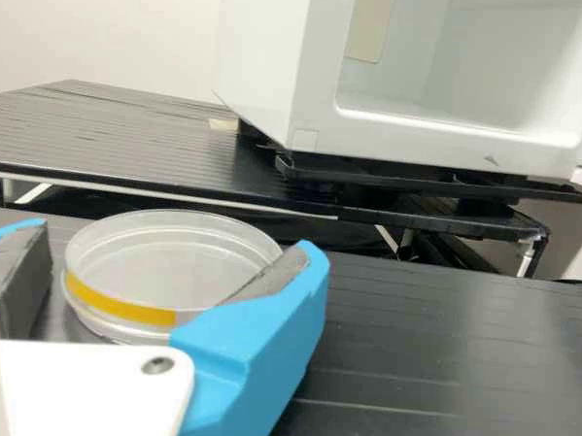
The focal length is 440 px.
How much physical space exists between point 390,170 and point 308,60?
0.119m

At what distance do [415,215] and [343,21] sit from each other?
0.529ft

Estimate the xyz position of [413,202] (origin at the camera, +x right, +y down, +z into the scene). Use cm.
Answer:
(11.0, -1.4, 39.2)

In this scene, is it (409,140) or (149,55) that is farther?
(149,55)

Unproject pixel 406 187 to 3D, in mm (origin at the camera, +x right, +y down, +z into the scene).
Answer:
(97, -25, 366)

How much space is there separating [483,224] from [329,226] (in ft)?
0.423

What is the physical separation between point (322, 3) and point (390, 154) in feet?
0.415

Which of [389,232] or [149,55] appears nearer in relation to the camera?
[389,232]

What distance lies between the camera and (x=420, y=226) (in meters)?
0.364

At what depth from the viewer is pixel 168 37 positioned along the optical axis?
3.026 feet

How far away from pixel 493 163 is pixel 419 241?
9.2 centimetres

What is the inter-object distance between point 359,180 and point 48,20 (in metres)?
0.854

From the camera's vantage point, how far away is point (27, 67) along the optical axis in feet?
3.032

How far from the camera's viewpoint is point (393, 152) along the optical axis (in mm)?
357

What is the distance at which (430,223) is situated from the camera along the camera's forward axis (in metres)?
0.363

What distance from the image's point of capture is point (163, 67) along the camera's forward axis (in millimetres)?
945

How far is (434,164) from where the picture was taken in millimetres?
372

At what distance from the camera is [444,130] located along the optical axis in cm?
35.9

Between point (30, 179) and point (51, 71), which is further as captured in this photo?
point (51, 71)

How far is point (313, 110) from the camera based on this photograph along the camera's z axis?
1.083ft

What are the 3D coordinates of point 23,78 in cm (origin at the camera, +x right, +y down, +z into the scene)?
(-56.4, -29.6, 93.2)
